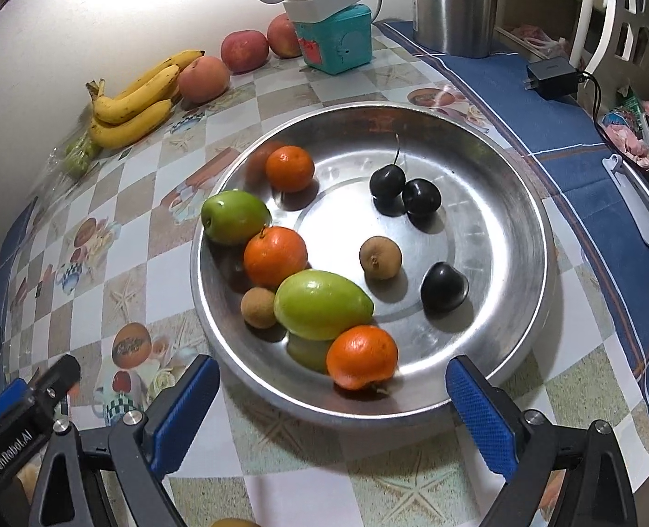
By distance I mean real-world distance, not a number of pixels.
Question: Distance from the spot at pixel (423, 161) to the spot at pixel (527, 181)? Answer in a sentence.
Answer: Between the spot at pixel (527, 181) and the spot at pixel (423, 161), the distance is 8.5 cm.

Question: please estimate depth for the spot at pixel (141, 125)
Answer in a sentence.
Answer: Measured from the camera, the spot at pixel (141, 125) is 30.9 cm away.

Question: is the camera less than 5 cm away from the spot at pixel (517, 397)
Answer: no

